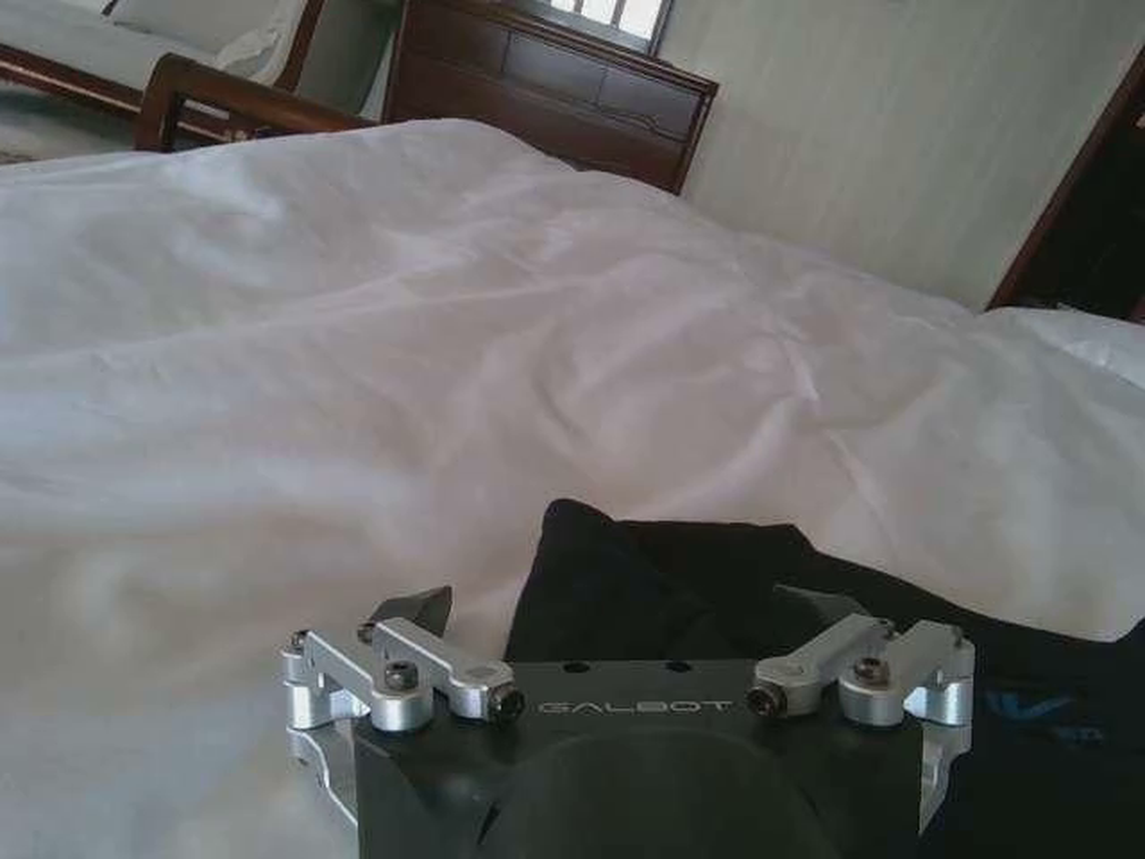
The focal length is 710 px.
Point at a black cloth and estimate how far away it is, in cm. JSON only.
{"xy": [1051, 779], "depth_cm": 21.8}
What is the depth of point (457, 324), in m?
0.390
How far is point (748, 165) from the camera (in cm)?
305.1
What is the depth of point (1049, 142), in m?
2.932
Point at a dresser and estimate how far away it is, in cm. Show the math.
Pixel: (594, 102)
Edge pixels: (396, 50), (702, 126)
Apparent span = √((702 − 396)² + (126 − 50)²) = 315 px
Actual span ≈ 113.6 cm
Distance from the camera = focal length × actual span ÷ apparent span = 710 × 113.6 ÷ 315 = 256.1 cm
